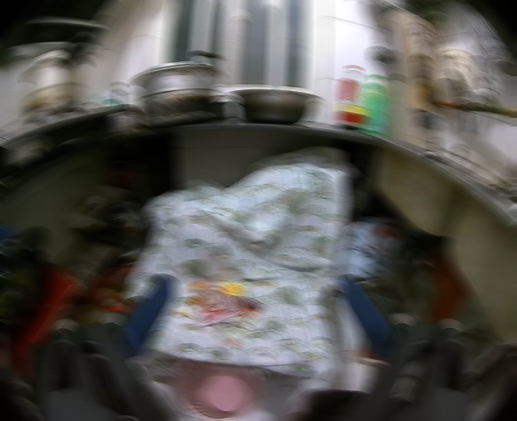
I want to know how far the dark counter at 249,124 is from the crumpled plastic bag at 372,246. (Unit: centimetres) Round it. 56 centimeters
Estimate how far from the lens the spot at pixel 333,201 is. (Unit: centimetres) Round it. 55 centimeters
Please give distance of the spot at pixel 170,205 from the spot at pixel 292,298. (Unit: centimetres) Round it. 54 centimeters
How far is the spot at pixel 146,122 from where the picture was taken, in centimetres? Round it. 45 centimeters
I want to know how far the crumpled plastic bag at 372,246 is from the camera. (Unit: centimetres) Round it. 61 centimeters
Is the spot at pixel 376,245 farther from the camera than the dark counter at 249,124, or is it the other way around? the spot at pixel 376,245
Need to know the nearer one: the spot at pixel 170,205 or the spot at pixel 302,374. the spot at pixel 302,374
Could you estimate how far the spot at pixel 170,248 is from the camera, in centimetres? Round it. 51 centimeters
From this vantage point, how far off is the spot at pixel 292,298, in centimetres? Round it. 56 centimeters
